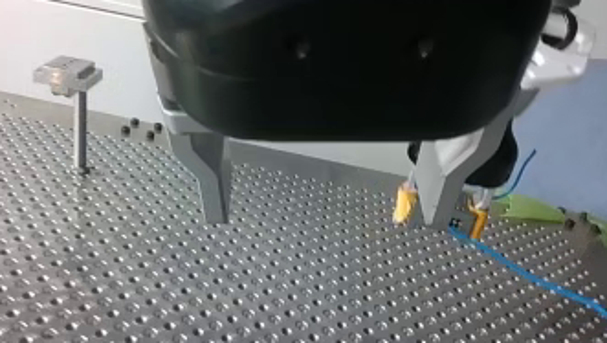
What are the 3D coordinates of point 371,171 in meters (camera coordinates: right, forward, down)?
(0.083, 0.688, 0.000)

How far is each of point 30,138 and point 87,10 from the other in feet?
1.924

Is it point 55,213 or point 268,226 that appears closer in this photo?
point 55,213

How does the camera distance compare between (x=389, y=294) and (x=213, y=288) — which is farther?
(x=389, y=294)

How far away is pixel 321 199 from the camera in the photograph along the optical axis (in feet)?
1.961

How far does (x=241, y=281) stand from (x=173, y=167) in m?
0.202

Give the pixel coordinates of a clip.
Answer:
(66, 74)

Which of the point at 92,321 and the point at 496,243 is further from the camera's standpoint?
the point at 496,243

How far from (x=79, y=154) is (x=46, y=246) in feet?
0.435

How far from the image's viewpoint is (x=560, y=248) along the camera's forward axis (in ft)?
1.962

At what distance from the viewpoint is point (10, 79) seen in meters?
1.167

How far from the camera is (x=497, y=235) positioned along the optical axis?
0.597m

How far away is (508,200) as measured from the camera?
0.669 meters

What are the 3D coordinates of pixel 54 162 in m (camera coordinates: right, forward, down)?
(-0.252, 0.556, -0.009)

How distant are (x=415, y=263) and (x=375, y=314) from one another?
98 mm

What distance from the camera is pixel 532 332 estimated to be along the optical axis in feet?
1.492

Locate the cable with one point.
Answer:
(551, 287)

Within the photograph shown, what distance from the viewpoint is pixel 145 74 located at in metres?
1.133

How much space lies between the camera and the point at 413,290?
476mm
